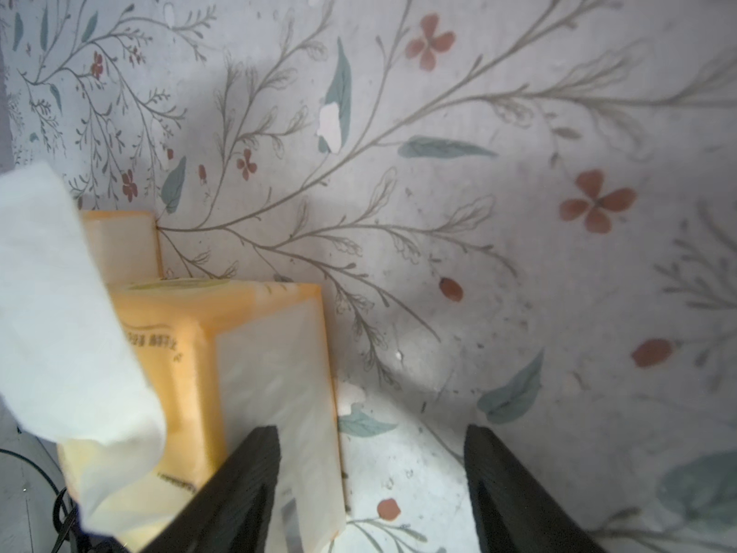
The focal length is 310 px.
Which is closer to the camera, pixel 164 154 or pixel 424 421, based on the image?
pixel 424 421

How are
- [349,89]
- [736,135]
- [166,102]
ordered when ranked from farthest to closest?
[166,102] > [349,89] > [736,135]

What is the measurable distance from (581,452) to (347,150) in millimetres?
112

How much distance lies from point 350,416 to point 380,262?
0.060 metres

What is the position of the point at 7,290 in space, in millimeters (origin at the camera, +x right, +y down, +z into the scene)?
(-93, 3, 80)

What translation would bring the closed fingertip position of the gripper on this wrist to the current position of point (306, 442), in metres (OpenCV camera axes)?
(-0.023, 0.006, 0.015)

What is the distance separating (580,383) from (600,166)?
5.2 centimetres

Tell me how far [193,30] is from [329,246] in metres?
0.123

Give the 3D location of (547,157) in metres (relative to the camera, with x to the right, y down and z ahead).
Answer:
(0.047, -0.029, 0.080)

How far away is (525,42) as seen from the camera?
80 mm

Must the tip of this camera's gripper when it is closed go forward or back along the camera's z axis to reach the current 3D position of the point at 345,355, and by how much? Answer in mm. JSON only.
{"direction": "forward", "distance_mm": 26}

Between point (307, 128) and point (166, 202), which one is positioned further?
point (166, 202)

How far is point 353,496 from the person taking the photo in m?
0.129

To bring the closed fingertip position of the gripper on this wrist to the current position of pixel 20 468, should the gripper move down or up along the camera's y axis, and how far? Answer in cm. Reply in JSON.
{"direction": "down", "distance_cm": 19.9}

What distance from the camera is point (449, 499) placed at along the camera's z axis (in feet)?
0.350

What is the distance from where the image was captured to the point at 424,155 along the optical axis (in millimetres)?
97

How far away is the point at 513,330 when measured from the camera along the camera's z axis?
0.294ft

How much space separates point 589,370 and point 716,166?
5.0 centimetres

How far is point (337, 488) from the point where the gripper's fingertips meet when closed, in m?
0.045

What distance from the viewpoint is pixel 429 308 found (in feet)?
0.335

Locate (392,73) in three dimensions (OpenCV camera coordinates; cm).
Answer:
(0.8, -6.1, 9.9)

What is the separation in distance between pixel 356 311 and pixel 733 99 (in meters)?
0.107

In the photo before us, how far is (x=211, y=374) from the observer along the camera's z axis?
8.4 centimetres

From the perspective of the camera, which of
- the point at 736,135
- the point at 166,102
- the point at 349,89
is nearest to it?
the point at 736,135

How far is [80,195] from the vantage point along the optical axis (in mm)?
235

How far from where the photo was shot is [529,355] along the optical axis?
88 mm

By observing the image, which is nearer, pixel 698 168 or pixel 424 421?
pixel 698 168
